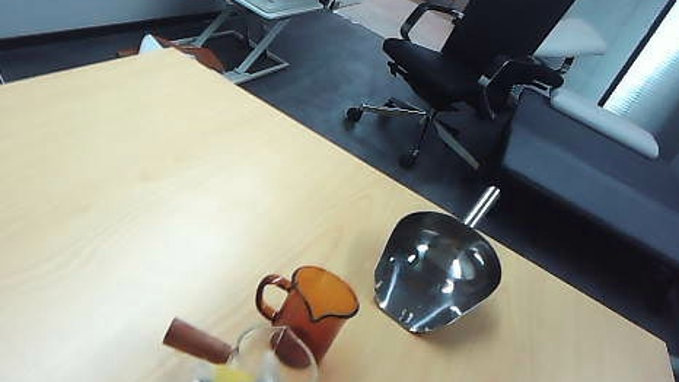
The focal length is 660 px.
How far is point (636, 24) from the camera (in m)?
4.713
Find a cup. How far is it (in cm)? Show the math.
Position in the image: (319, 302)
Endpoints: (276, 274), (338, 329)
Apparent size = √((338 - 276)² + (329 - 274)²) = 83 px
Actual size ≈ 6.6 cm
Depth = focal length · actual size / apparent size = 660 · 6.6 / 83 = 52.5 cm
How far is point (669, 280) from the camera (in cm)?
308.6
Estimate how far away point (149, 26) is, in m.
3.222
